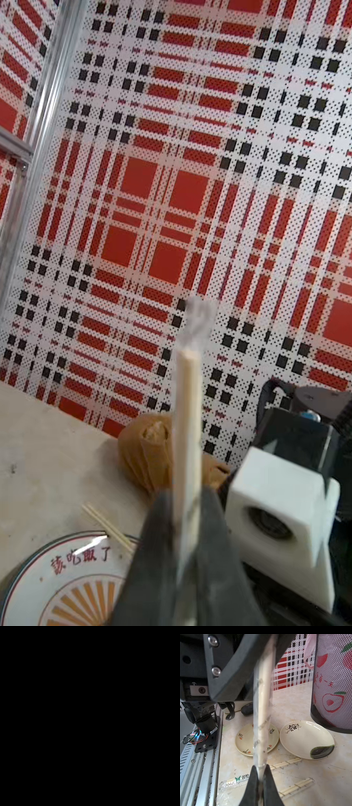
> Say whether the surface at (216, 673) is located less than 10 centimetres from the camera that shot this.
Yes
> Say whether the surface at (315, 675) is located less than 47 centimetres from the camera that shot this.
Yes
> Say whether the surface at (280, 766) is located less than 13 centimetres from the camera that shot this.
No
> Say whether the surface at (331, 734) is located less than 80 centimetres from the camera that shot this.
Yes
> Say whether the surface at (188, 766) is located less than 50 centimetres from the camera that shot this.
Yes
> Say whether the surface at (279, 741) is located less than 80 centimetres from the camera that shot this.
Yes
